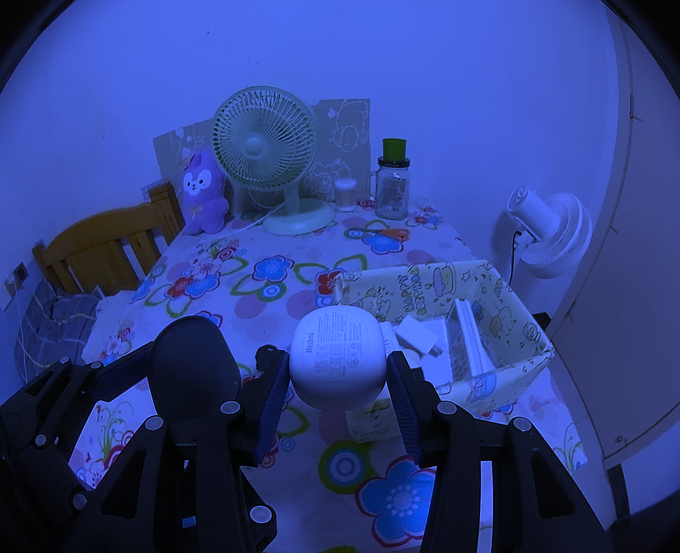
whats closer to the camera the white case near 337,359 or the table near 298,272 The white case
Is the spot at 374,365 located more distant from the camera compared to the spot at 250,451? Yep
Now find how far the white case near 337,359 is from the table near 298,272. 35.2 cm
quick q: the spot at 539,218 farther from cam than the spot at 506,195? Nope
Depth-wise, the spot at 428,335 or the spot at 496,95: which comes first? The spot at 428,335
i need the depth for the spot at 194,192 54.0 cm
